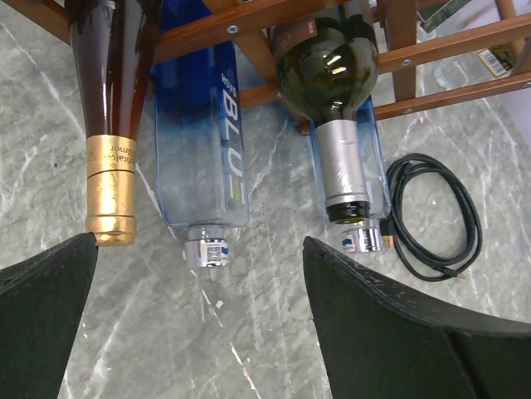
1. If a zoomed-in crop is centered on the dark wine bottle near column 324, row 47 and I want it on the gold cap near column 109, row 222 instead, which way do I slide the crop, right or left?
left
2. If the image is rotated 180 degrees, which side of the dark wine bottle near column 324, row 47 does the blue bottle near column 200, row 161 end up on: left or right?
right
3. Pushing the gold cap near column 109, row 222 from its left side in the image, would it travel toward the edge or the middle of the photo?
the middle
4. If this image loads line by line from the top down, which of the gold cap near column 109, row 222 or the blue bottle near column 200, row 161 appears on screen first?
the blue bottle
